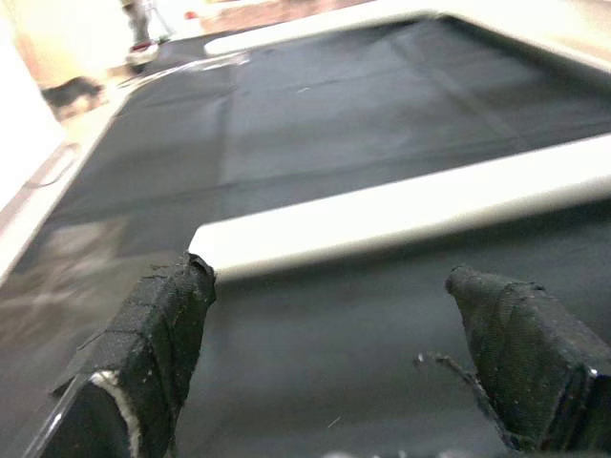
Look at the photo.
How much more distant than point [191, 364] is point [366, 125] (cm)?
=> 29.5 centimetres
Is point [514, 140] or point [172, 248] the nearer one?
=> point [172, 248]
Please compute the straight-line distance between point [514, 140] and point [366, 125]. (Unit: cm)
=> 13.2 centimetres
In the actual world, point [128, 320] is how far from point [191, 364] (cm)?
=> 2.3 centimetres
